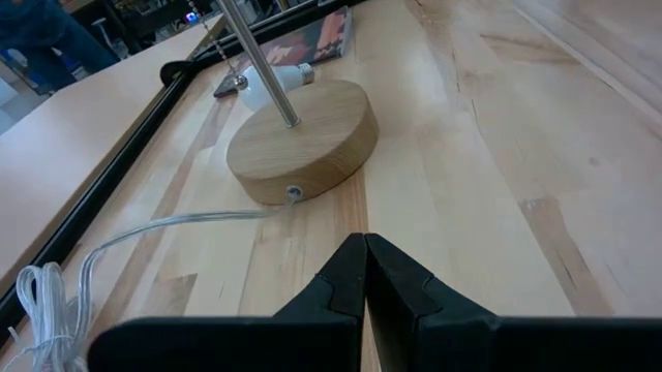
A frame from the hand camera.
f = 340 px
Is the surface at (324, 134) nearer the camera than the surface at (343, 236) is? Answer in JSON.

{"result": false}

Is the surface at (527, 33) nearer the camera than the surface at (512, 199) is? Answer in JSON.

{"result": false}

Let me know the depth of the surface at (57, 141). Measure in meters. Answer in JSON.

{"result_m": 0.71}

